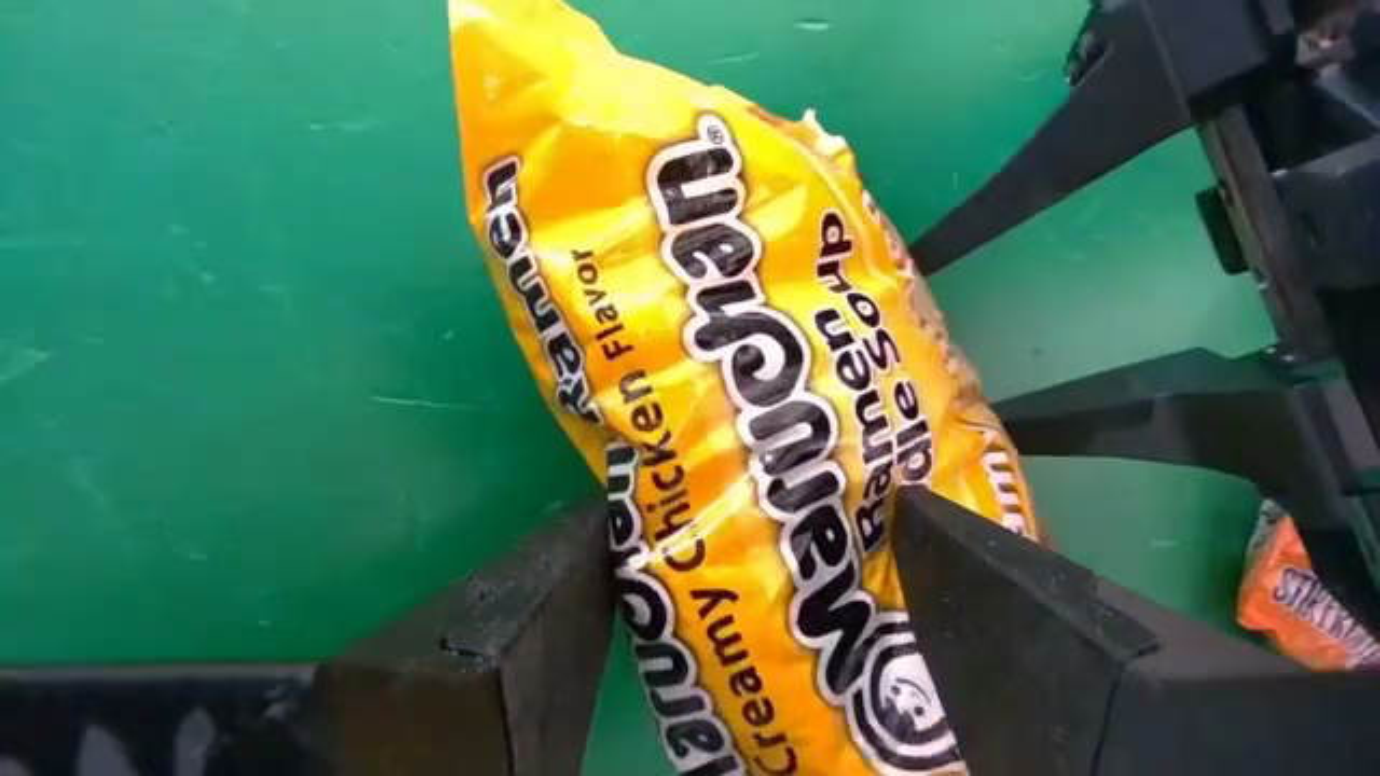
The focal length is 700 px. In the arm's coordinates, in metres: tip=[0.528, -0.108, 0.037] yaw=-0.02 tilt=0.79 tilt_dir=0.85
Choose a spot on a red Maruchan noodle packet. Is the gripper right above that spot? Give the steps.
Red Maruchan noodle packet: pixel (1290, 611)
Spot straight below the gripper: (760, 516)
Error right in the image ≈ 0.215 m
Error up in the image ≈ -0.024 m
Image right, in the arm's axes = (cos(yaw), sin(yaw)) = (cos(-0.02), sin(-0.02)) = (1.000, -0.020)
Image up, in the arm's axes = (-sin(yaw), cos(yaw)) = (0.020, 1.000)
Move = error right × image right + error up × image up = 0.215 × (1.000, -0.020) + (-0.024) × (0.020, 1.000) = (0.215, -0.028) m
Goal = tip + move = (0.528, -0.108) + (0.215, -0.028) = (0.743, -0.136) m
Length of the move = √(0.215² + (-0.028)²) = 0.217 m
Lined up (within 0.02 m)? 0.217 ≥ 0.02, so no
